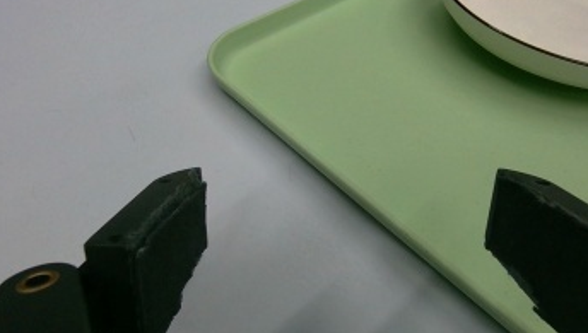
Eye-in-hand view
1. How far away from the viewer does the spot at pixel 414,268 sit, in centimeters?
15.8cm
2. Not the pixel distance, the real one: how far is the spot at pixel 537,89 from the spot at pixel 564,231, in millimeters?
179mm
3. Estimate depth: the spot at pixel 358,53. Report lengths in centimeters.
23.8cm
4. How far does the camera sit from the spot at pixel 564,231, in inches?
2.9in
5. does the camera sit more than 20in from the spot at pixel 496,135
no
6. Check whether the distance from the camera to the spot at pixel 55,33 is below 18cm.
no
